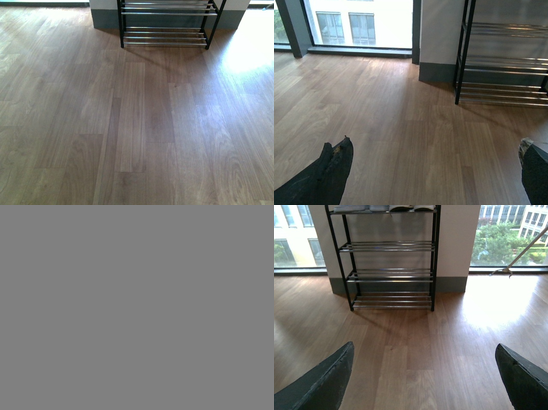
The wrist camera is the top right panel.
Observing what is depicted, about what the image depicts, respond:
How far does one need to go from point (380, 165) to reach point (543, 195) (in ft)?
2.214

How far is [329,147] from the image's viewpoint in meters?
0.084

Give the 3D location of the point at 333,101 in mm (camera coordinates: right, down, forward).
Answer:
(-391, -5, 1037)

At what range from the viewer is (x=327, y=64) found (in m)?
1.442

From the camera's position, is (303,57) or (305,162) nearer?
(305,162)

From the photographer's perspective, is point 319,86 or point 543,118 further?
point 319,86

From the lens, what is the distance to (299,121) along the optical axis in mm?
907

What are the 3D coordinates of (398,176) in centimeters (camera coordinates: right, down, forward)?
(-4.0, 24.5, 67.4)

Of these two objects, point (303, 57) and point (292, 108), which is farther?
point (303, 57)

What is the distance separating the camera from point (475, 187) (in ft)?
2.084

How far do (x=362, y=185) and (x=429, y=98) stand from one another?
56.4cm

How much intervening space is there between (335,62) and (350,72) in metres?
0.227

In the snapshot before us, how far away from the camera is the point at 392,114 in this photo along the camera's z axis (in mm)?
942

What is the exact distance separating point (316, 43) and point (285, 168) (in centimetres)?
118.4

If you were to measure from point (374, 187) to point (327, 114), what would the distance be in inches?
17.97

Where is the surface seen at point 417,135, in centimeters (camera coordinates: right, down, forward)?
(2.7, 13.4, 82.7)

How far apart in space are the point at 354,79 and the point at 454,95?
0.604 m

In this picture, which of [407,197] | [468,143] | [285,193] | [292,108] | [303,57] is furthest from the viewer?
[303,57]

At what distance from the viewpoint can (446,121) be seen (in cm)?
90.0

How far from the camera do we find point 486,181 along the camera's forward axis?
65.4cm

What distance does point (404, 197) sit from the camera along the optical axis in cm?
61.4

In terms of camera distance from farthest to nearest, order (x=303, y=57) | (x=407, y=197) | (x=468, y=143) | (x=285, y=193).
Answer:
(x=303, y=57), (x=468, y=143), (x=407, y=197), (x=285, y=193)

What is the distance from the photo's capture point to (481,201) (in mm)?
599
